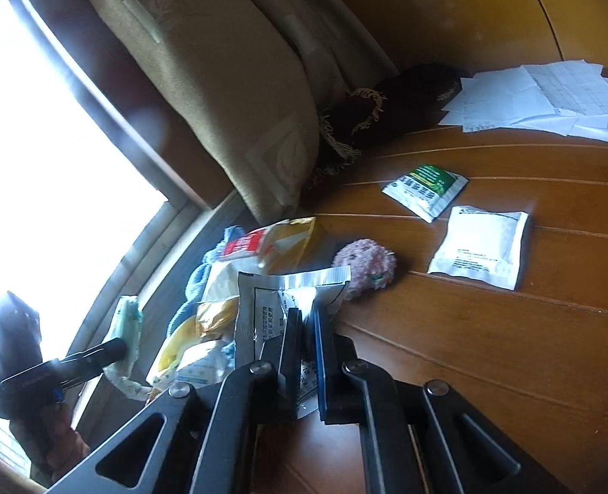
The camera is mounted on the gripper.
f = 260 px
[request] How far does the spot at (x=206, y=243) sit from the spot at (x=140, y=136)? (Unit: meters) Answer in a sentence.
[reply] distance from the spot at (x=140, y=136) to the spot at (x=206, y=243) is roughly 0.211 m
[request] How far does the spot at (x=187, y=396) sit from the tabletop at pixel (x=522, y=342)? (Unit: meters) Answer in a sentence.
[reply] distance from the tabletop at pixel (x=522, y=342) to the spot at (x=187, y=396) is roughly 0.180 m
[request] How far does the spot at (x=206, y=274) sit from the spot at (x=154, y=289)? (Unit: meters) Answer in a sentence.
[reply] distance from the spot at (x=154, y=289) to the spot at (x=206, y=274) is roughly 0.115 m
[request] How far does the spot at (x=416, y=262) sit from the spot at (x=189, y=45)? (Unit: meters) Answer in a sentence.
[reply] distance from the spot at (x=189, y=45) to the spot at (x=416, y=262) is roughly 0.390 m
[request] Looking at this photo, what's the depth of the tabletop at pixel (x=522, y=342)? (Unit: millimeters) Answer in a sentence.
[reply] Relative to the camera, the tabletop at pixel (x=522, y=342) sits at a depth of 114 mm.
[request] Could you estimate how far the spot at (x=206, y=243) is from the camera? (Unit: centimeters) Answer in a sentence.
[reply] The depth of the spot at (x=206, y=243) is 39.7 cm.
